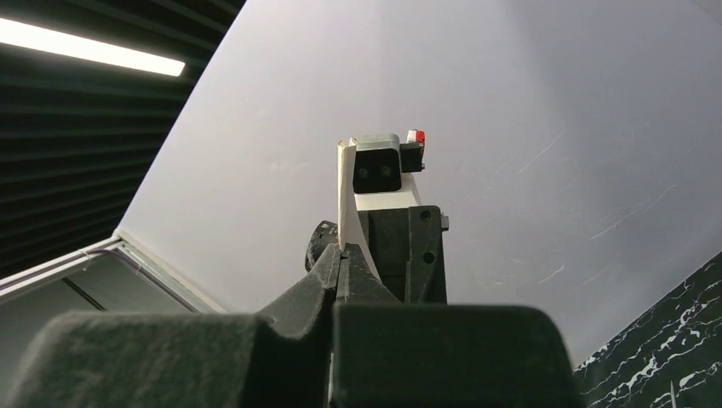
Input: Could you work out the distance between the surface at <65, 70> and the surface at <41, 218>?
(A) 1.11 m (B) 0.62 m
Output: (A)
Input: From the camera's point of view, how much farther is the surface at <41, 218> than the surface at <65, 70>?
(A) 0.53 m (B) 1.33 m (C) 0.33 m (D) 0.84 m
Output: (A)
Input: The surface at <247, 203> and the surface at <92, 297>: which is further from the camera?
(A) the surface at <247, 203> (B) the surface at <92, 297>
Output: (B)
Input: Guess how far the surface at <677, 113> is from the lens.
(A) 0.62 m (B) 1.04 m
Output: (A)
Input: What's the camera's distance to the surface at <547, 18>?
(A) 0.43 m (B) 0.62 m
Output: (B)
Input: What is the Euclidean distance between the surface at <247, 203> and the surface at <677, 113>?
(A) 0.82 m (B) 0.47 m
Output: (A)
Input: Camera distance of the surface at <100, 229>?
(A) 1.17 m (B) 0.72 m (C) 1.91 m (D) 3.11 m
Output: (D)
